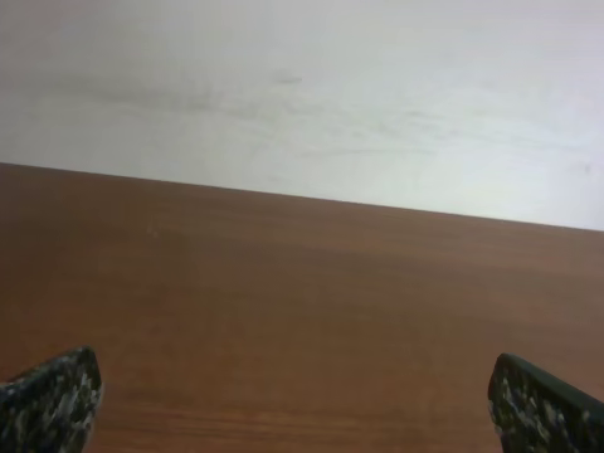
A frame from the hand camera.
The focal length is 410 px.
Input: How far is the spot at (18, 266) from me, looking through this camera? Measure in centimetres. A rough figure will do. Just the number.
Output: 41
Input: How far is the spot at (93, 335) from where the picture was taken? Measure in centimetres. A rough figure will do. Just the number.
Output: 34
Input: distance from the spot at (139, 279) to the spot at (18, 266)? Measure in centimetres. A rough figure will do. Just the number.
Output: 12
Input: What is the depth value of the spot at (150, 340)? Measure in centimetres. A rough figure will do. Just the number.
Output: 34
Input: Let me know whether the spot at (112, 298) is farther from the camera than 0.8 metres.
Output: nope
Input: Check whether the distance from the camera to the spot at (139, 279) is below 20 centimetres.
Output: nope
